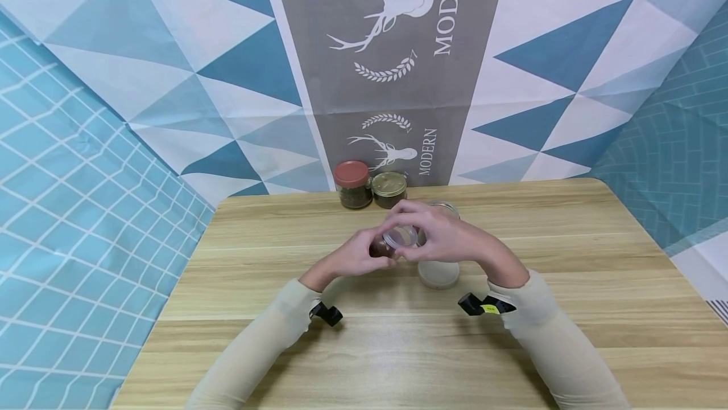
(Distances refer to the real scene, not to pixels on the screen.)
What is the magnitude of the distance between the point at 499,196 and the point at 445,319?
372 mm

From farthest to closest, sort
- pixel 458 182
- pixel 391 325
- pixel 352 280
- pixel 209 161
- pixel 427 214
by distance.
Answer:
pixel 458 182 → pixel 209 161 → pixel 352 280 → pixel 391 325 → pixel 427 214

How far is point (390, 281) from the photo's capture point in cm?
52.3

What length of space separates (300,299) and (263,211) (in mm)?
365

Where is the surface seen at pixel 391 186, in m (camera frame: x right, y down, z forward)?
(0.049, -0.047, 0.622)

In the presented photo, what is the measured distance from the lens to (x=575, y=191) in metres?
0.647

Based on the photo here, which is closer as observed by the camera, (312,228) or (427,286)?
(427,286)

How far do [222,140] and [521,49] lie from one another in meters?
0.592

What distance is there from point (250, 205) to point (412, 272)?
464 millimetres

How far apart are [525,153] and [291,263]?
59.1cm

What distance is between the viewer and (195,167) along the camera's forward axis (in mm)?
620

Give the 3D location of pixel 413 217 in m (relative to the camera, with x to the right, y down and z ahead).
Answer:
(0.060, 0.021, 0.366)

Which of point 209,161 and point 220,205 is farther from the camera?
point 220,205

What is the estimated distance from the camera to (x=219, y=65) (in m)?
0.446

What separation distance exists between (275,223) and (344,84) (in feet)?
1.295

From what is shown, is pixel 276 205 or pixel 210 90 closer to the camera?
pixel 210 90

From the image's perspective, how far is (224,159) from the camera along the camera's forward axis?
24.23 inches

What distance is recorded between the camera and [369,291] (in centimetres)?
51.6

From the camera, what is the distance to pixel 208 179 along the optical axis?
66.0 centimetres

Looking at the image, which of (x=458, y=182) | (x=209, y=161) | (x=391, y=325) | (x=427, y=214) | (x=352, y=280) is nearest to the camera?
(x=427, y=214)

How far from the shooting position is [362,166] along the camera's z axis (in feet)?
1.972

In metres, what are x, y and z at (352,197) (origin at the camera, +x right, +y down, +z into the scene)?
(-0.043, -0.020, 0.639)

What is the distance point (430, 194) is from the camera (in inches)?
27.33
